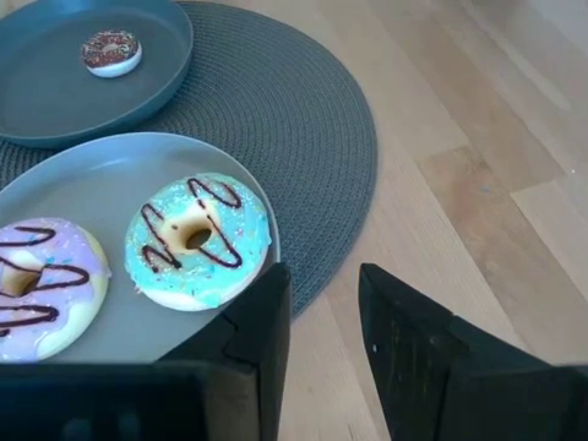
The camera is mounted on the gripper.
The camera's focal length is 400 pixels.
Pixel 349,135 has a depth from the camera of 0.30 m.
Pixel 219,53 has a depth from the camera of 0.35 m.
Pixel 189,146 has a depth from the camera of 0.27 m.
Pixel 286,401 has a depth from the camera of 0.20 m.
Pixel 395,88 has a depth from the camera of 0.32 m.
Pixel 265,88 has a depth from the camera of 0.33 m.
